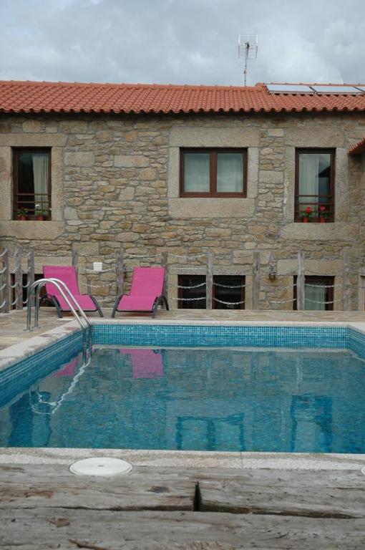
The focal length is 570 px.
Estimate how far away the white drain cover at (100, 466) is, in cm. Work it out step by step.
Edges: (69, 467), (132, 467)
Real span ≈ 28.0 cm
Apparent span = 132 − 69 = 63 px
Distance from the camera = focal length × real span / apparent span = 570 × 28.0 / 63 = 253.3 cm
